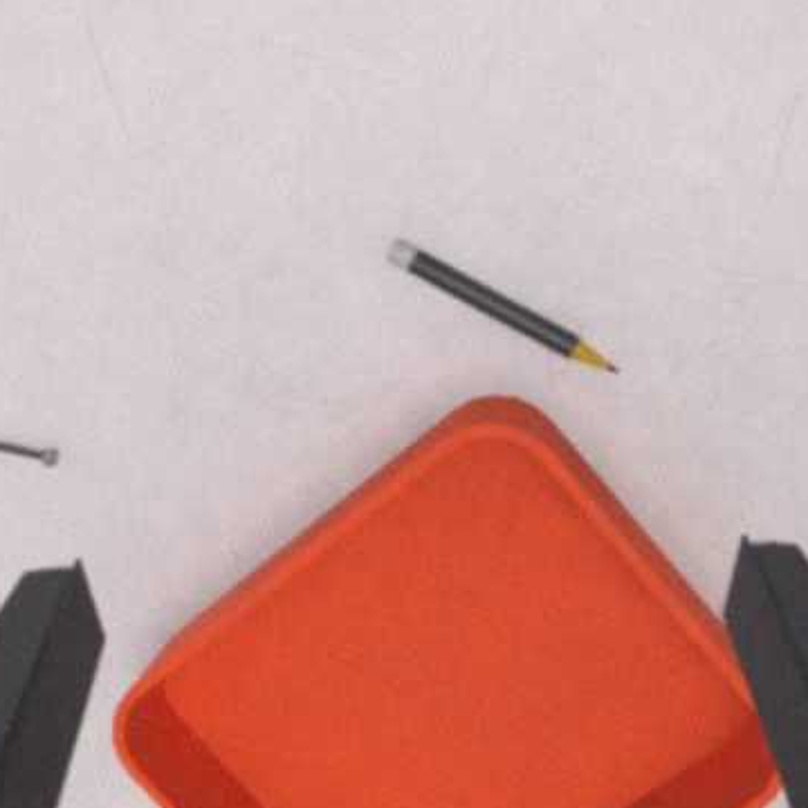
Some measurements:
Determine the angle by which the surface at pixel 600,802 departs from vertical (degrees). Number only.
90
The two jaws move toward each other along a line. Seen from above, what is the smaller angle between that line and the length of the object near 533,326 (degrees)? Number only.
29
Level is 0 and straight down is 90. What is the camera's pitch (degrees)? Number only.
74
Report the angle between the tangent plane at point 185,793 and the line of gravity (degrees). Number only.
0
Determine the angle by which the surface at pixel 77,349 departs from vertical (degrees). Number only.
90
